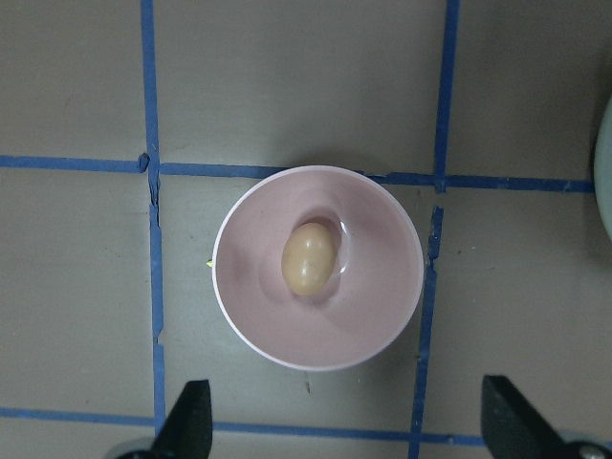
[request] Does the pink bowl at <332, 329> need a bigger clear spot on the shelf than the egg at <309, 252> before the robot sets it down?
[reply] Yes
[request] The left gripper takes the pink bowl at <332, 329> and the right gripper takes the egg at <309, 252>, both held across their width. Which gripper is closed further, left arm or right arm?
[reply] Right arm
